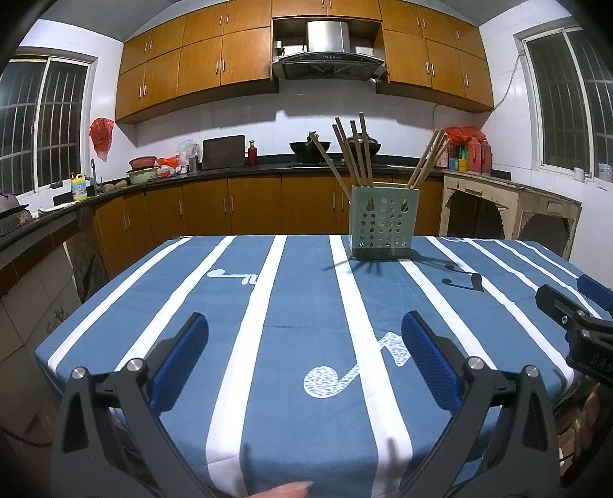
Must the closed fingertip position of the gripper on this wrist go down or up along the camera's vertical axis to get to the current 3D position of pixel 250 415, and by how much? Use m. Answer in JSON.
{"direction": "down", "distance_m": 0.106}

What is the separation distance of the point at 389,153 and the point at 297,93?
101.5cm

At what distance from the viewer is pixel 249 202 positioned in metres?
1.60

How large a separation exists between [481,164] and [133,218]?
9.673ft

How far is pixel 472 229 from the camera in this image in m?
1.61

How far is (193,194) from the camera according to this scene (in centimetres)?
157.5

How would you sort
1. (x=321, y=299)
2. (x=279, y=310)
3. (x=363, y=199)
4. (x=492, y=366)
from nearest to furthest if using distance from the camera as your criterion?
1. (x=492, y=366)
2. (x=279, y=310)
3. (x=321, y=299)
4. (x=363, y=199)

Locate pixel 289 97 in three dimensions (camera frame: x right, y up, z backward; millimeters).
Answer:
(-153, 1380, -1812)

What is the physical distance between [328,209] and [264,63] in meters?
1.28

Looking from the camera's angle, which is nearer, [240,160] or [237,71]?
[237,71]

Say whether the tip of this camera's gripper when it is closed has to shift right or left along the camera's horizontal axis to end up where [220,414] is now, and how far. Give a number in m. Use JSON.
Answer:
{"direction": "left", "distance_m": 0.074}

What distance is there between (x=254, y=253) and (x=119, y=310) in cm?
30.2

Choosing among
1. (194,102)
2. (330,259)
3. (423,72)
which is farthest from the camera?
(194,102)

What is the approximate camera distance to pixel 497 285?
333 mm

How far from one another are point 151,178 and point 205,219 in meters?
0.89

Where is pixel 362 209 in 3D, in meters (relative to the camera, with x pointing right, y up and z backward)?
(0.103, 0.074, -0.419)

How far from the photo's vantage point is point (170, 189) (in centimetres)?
156.2

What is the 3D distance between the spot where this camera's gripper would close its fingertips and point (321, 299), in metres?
0.21

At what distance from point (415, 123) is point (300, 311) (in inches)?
89.02

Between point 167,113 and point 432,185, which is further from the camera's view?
point 167,113

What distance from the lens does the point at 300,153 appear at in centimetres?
170.0

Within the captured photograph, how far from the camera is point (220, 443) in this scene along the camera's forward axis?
0.13 metres

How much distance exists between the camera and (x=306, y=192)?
5.129 feet

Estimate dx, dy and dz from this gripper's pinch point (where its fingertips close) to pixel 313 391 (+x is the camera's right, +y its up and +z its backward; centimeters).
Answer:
(0.8, -9.4, -5.7)

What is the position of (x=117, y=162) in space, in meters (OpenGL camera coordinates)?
(-1.921, 0.886, -1.694)

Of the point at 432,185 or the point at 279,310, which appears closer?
the point at 279,310

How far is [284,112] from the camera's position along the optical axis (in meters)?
1.86
